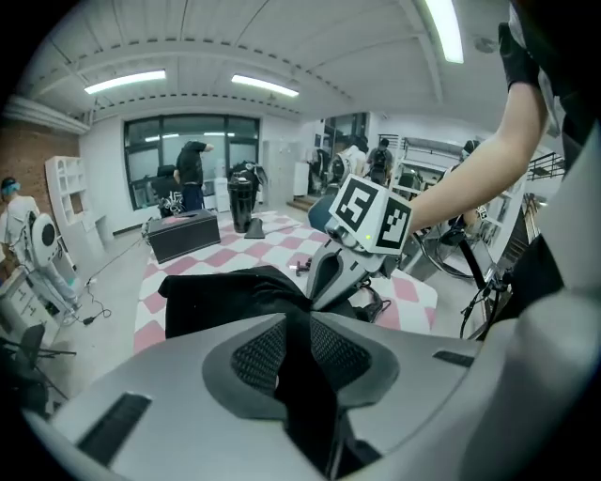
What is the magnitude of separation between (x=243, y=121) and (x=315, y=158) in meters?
2.358

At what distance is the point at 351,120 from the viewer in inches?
153.44

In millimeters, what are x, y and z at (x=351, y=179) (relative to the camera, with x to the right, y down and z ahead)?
(65, -77, 163)

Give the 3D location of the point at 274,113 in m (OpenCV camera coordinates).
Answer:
(-0.653, -3.473, 3.021)

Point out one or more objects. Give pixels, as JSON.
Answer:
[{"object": "bag", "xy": [225, 302]}]

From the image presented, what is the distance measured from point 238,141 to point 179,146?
1.454 metres

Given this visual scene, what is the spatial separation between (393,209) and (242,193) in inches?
17.41

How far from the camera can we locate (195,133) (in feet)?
8.007

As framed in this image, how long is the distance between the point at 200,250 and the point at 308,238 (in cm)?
36.3

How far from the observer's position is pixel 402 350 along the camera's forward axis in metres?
0.047

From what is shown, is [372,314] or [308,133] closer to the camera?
[372,314]

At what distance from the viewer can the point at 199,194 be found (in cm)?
153.2

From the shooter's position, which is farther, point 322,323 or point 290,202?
point 290,202

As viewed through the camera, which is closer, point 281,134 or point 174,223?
point 174,223

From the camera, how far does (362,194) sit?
0.144m

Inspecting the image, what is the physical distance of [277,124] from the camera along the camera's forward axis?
3.244 m

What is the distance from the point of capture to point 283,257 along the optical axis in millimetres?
393

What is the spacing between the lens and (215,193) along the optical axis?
3.106m
